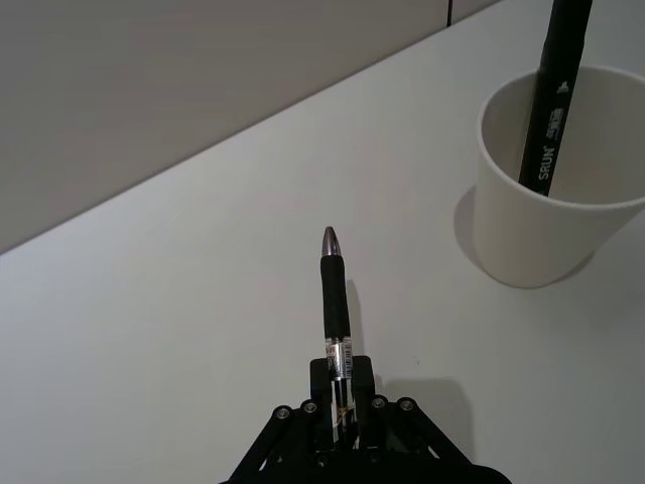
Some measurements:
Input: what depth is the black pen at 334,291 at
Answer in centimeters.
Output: 18.3
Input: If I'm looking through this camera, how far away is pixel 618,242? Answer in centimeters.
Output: 25.7
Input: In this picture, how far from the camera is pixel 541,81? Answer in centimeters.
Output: 18.8
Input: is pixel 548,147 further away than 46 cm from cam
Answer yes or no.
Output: no
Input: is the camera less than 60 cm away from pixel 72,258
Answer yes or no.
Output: yes
